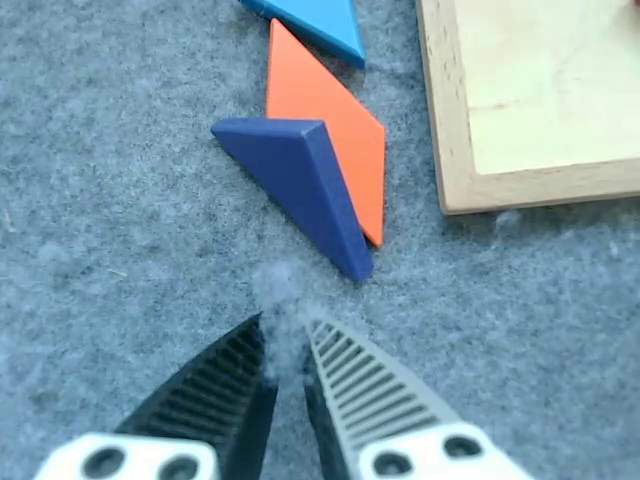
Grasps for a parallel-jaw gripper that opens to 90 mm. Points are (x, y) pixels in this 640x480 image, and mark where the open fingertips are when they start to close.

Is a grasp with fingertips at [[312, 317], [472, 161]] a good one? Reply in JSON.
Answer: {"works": false, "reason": "misses"}

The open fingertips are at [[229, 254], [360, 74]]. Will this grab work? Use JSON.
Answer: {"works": true}

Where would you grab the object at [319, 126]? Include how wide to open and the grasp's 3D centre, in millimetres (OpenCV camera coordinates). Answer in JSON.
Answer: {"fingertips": [[256, 208], [351, 118]], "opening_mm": 37, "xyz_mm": [-4, -21, 124]}

